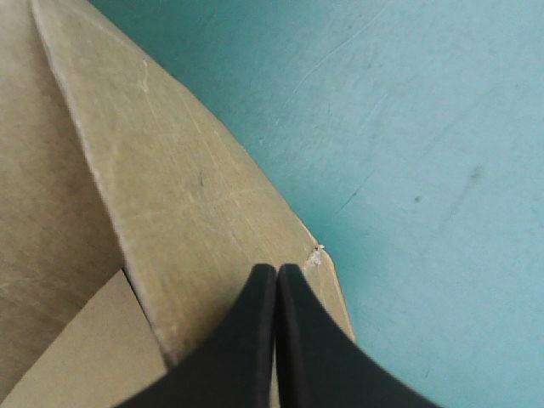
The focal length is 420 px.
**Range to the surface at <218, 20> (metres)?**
0.272m

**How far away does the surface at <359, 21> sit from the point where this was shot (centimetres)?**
26.4cm

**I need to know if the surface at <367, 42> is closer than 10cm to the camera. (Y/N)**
N

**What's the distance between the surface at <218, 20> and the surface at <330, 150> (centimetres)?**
11.1cm

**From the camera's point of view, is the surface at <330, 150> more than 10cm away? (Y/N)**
Y

